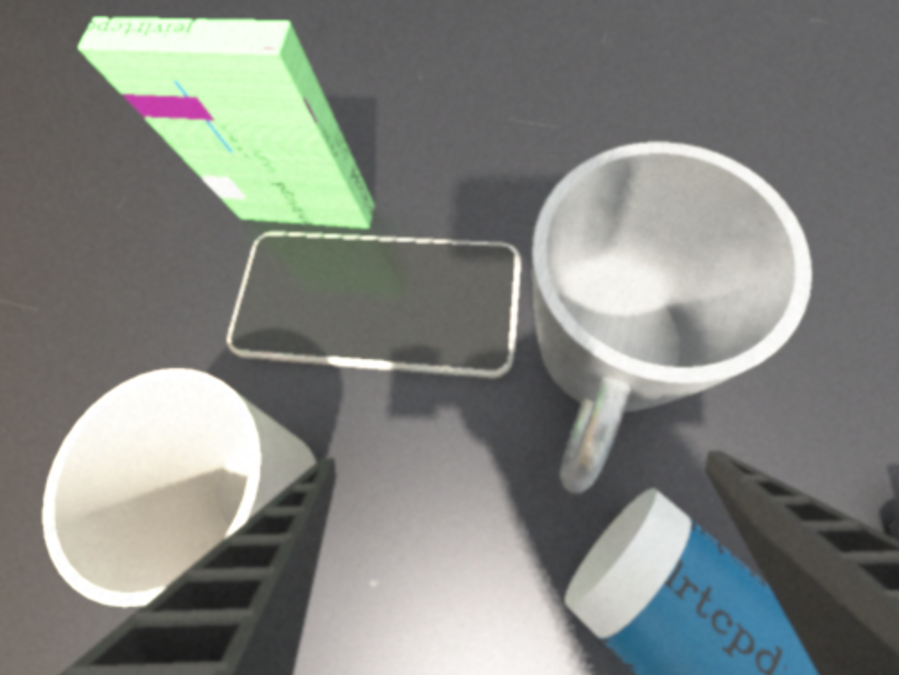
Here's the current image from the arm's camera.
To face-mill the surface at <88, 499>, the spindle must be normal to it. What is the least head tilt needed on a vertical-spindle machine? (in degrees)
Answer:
82 deg
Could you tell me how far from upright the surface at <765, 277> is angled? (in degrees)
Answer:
2 deg
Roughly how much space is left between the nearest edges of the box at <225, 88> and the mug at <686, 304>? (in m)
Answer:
0.11 metres
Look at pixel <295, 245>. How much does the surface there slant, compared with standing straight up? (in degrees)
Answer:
89 deg
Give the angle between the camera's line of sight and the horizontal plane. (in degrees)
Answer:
71 deg
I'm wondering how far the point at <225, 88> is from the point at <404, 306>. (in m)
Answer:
0.13 metres
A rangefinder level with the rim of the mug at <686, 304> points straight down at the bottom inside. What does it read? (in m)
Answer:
0.10 metres
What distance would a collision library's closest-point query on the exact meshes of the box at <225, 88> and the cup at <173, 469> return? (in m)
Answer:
0.11 metres
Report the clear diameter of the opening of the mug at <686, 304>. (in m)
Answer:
0.08 metres
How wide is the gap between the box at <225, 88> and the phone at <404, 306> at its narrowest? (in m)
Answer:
0.01 metres
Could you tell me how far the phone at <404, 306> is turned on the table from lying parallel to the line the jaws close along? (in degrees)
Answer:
7 deg
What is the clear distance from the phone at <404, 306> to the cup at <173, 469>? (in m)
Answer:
0.04 metres
